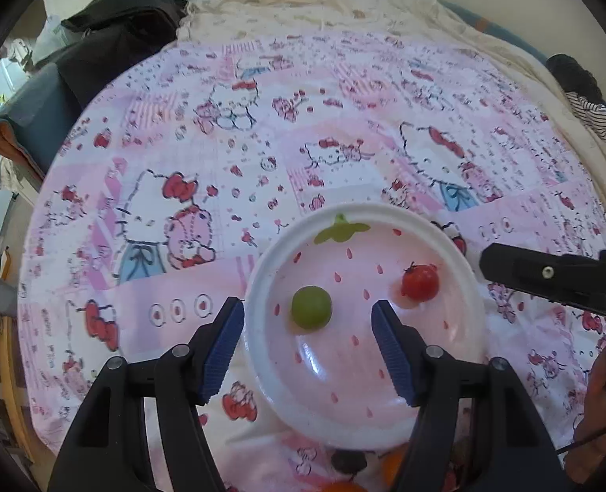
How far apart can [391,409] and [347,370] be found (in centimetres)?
5.0

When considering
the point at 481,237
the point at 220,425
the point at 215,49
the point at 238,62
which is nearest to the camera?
the point at 220,425

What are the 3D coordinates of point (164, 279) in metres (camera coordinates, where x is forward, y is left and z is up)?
(0.174, 0.113, -0.027)

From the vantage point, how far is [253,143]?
0.829 ft

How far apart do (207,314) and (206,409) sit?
7.7 cm

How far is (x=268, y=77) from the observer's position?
1.040ft

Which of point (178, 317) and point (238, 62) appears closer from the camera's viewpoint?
point (178, 317)

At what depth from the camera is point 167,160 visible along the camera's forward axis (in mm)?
233

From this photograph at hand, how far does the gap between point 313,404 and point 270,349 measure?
52 millimetres

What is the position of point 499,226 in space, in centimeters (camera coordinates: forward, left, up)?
(20.2, -21.7, 2.0)

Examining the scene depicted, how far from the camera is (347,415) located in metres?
0.145

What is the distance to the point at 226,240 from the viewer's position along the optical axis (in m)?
0.191

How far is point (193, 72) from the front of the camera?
1.113ft

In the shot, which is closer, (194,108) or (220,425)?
(220,425)

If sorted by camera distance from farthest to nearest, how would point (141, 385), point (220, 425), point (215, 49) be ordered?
point (215, 49) → point (220, 425) → point (141, 385)

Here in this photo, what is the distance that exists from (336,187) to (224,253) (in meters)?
0.116

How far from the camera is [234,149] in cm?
24.6

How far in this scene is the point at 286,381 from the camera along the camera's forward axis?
0.498 ft

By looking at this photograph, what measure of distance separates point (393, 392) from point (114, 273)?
256 millimetres

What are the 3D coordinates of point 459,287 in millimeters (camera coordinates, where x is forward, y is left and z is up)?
(184, -140, -38)

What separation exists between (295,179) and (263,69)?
10.46 inches

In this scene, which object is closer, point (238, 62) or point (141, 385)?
point (141, 385)

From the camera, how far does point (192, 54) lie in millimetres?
380
